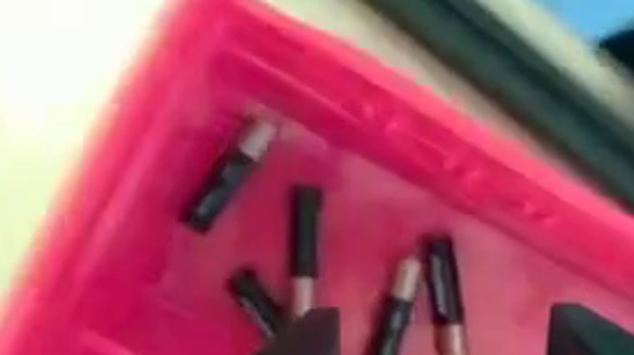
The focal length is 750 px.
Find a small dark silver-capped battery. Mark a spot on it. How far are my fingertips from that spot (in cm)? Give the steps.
Where the fingertips would meet: at (448, 353), depth ≈ 10.9 cm
Small dark silver-capped battery: at (231, 169), depth ≈ 24.8 cm
Forward = object depth - fingertip depth = 24.8 - 10.9 = 13.9 cm
Right of the fingertips ≈ -5.9 cm
Down from the fingertips ≈ -3.7 cm
Distance = sqrt(forward^2 + right^2 + down^2) = sqrt(13.9^2 + (-5.9)^2 + (-3.7)^2) = 15.5 cm
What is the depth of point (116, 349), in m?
0.208
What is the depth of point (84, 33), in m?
0.253
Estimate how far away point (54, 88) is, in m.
0.253
